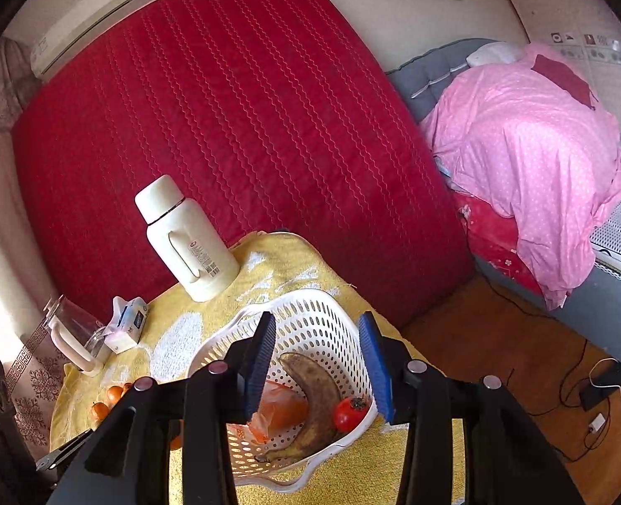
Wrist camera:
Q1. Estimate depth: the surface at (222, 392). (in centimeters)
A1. 7.1 cm.

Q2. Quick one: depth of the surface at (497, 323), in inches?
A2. Close to 32.0 in.

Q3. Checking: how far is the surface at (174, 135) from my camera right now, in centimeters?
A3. About 77.4 cm from the camera.

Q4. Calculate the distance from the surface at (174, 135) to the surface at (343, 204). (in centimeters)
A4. Estimated: 68.0 cm.

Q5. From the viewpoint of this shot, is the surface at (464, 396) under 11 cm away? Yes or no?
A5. yes

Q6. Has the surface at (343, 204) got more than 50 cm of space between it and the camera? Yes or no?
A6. yes

